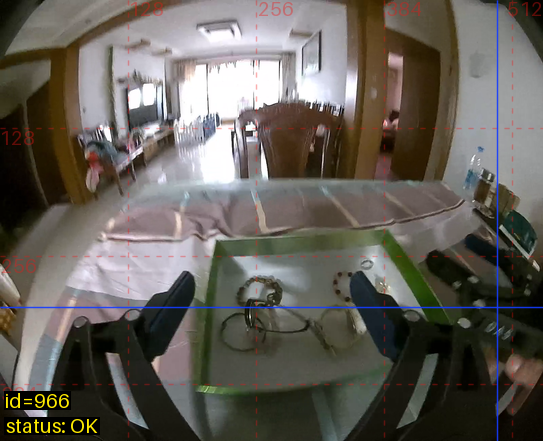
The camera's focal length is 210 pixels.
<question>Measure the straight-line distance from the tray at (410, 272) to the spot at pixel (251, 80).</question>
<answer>5.855 m</answer>
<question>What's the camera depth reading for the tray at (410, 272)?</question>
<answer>0.246 m</answer>
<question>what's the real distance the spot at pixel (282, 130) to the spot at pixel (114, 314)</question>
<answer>0.861 m</answer>
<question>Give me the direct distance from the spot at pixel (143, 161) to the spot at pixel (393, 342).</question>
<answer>3.909 m</answer>
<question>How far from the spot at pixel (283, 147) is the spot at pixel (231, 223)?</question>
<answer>0.555 m</answer>
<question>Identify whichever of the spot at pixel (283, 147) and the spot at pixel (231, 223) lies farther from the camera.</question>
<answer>the spot at pixel (283, 147)</answer>
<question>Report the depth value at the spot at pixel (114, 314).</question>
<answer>0.229 m</answer>
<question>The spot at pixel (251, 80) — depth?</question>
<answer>4.734 m</answer>
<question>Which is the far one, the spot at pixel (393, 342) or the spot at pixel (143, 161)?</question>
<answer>the spot at pixel (143, 161)</answer>
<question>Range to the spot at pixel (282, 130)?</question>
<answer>0.851 m</answer>
